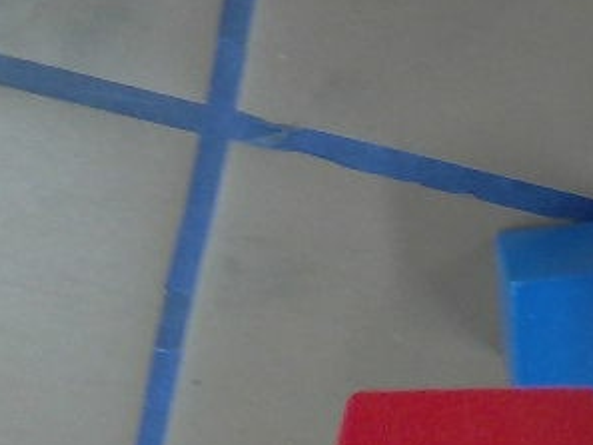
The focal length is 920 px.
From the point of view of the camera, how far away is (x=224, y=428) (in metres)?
0.34

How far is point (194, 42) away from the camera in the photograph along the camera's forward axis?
11.90 inches

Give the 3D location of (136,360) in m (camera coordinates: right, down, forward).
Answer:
(-0.056, 0.049, 0.338)

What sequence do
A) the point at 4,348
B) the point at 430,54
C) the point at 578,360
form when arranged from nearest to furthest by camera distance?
1. the point at 578,360
2. the point at 430,54
3. the point at 4,348

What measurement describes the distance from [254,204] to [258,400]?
73 millimetres

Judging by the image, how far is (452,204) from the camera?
308 mm

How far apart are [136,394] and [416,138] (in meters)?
0.14

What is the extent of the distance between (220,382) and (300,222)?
6.7cm

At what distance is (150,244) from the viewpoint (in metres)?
0.32

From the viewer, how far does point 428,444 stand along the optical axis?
0.509 ft

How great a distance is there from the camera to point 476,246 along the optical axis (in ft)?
1.02

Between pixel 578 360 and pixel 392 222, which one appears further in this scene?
pixel 392 222

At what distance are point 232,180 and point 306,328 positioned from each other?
0.06 meters

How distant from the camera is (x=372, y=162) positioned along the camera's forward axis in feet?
1.01

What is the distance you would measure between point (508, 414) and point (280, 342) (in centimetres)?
17.1

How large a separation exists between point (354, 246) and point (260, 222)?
0.03 m

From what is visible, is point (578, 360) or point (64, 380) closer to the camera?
point (578, 360)

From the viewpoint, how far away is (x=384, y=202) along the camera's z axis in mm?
310

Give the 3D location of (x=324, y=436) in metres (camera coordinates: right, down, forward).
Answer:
(0.010, 0.078, 0.338)

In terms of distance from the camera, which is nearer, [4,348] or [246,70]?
[246,70]

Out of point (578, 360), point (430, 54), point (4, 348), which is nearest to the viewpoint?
point (578, 360)

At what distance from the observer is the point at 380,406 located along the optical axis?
17.3cm

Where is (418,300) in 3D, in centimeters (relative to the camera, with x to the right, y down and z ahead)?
(4.2, 2.7, 31.9)
